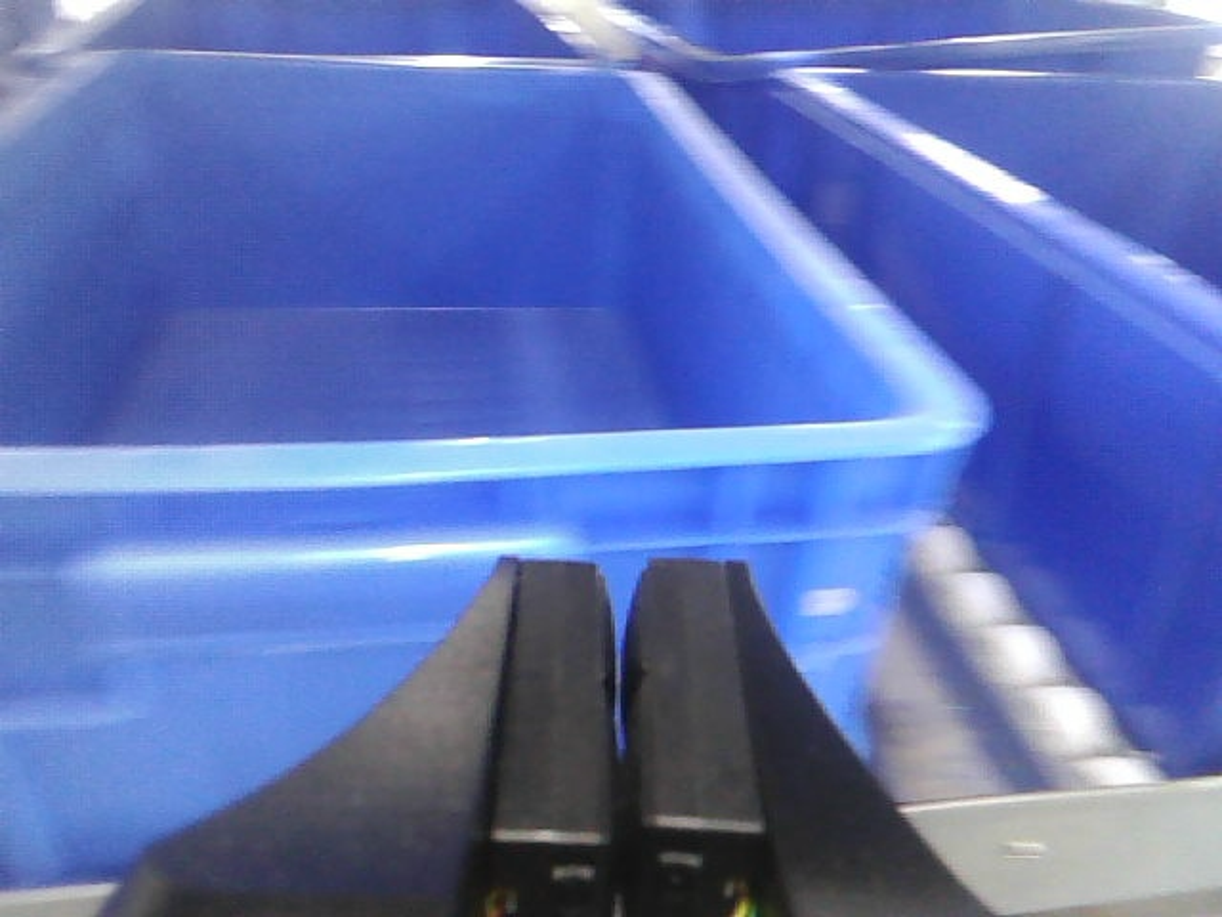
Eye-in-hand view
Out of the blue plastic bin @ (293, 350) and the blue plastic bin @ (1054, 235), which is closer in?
It looks like the blue plastic bin @ (1054, 235) is nearer.
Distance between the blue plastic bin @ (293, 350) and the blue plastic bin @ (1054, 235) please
The distance is about 41.1cm.
